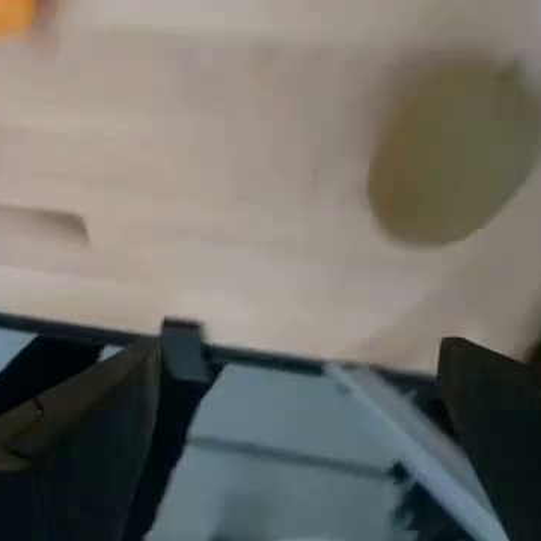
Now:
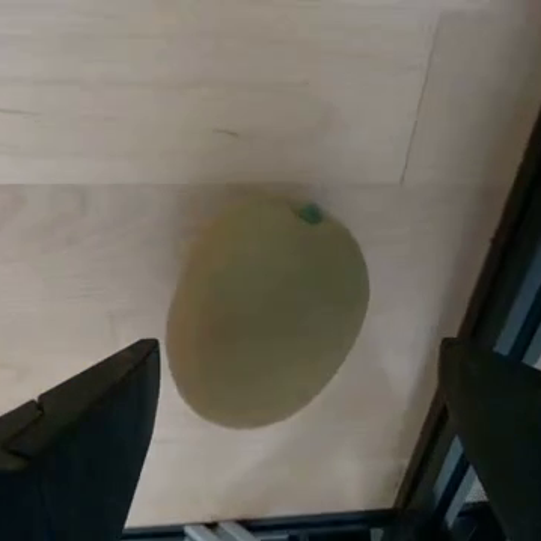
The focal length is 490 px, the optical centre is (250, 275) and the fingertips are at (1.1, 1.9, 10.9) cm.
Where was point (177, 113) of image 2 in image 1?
out of view
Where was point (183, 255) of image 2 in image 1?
[390, 113]
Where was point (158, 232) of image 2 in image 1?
[376, 92]
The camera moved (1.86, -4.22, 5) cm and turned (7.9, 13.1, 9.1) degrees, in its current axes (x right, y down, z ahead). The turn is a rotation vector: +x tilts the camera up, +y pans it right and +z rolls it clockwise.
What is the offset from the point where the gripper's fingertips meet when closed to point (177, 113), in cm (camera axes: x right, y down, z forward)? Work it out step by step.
Match in image 1: out of view, so can't triangulate
Depth by eye ~ 14.0 cm
Right of the camera = (x - centre x) * depth / focal length = (177 - 250) * 14.0 / 490 = -2.1 cm
Down from the camera = (y - centre y) * depth / focal length = (113 - 275) * 14.0 / 490 = -4.6 cm
From the fingertips = (right, down, depth) - fingertips = (-2.1, -4.6, 14.0) - (1.1, 1.9, 10.9) = (-3.2, -6.5, 3.1) cm
Is that point where the fingertips would close? no
